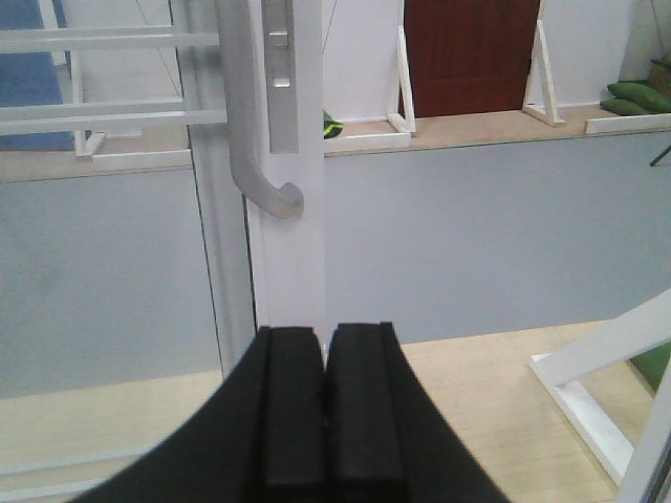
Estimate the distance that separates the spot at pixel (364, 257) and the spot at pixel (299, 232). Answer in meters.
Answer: 1.362
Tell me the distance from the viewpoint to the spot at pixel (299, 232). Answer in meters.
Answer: 0.532
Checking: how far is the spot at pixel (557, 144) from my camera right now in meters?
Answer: 2.873
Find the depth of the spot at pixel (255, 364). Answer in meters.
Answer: 0.098
